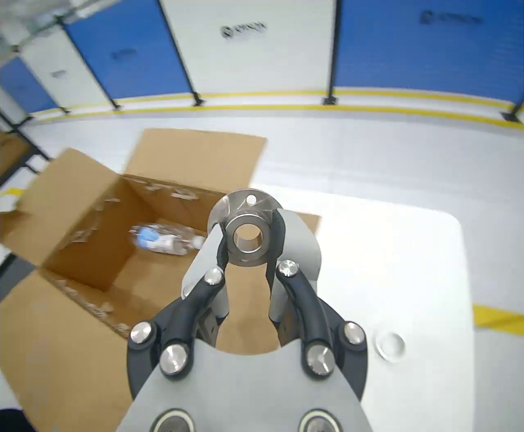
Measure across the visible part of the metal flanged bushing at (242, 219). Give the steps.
Actual span ≈ 5.8 cm
Edges: (231, 263), (251, 189)
Span in pixels = sqrt((251 - 231)^2 + (263 - 189)^2) = 77 px
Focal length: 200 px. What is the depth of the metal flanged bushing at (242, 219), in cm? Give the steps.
Distance = focal length * actual span / span in pixels = 200 * 5.8 / 77 = 15.1 cm
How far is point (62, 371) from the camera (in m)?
0.217
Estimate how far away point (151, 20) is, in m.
1.574
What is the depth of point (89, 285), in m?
0.402
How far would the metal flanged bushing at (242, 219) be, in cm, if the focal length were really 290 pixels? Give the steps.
Distance = focal length * actual span / span in pixels = 290 * 5.8 / 77 = 21.8 cm
